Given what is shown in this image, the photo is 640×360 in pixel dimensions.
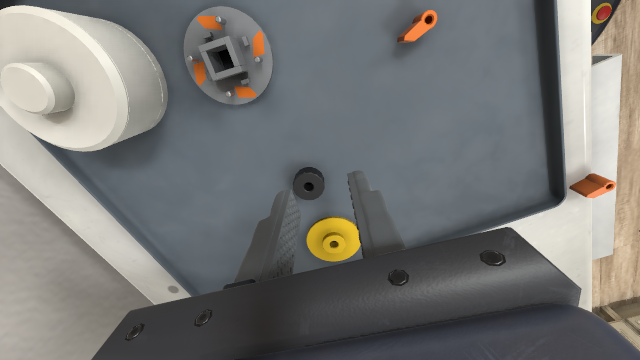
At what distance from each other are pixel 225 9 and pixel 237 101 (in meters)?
0.06

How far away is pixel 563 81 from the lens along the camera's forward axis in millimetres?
201

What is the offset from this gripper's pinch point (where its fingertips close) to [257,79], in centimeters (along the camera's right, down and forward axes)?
(-5.1, -8.7, 3.8)

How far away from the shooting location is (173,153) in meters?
0.23

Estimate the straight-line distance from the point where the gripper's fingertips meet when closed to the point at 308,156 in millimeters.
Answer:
78

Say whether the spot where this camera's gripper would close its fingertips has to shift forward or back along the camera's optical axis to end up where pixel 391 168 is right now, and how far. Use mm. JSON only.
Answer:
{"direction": "forward", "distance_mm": 75}

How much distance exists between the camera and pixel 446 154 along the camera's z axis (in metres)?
0.22

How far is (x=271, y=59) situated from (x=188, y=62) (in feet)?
0.21

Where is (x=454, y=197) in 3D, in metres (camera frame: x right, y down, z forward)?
(0.132, 0.017, 0.243)

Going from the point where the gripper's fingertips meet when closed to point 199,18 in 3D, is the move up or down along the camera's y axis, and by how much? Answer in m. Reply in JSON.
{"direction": "up", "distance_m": 0.124}

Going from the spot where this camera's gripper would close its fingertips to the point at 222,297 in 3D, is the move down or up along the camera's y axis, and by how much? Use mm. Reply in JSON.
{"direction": "down", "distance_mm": 23}

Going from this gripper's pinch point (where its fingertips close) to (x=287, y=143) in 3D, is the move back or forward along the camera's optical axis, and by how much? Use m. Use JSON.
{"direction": "forward", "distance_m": 0.065}

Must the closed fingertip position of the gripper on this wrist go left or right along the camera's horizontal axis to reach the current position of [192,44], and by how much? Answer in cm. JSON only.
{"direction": "left", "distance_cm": 9.6}

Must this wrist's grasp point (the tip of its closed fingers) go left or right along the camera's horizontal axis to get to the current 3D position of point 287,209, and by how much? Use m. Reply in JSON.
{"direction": "left", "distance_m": 0.020}

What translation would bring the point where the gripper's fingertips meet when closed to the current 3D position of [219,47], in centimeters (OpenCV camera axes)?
(-7.2, -10.2, 1.8)

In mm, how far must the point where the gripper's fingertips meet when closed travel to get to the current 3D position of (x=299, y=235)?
123

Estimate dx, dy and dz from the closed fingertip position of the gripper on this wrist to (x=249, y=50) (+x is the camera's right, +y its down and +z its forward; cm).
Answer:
(-5.5, -10.6, 2.9)

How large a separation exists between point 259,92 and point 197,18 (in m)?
0.06

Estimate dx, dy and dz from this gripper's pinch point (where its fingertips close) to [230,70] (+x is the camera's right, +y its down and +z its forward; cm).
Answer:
(-6.5, -8.6, 2.0)

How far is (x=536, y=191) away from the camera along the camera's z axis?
0.24 metres
